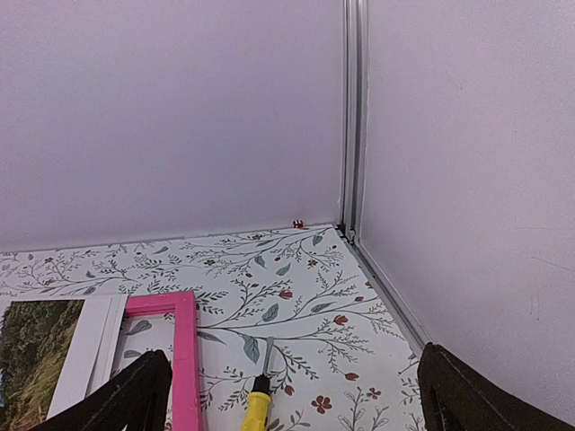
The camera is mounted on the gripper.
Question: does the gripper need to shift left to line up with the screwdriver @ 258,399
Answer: Yes

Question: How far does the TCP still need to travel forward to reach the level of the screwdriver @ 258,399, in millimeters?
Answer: Around 65 millimeters

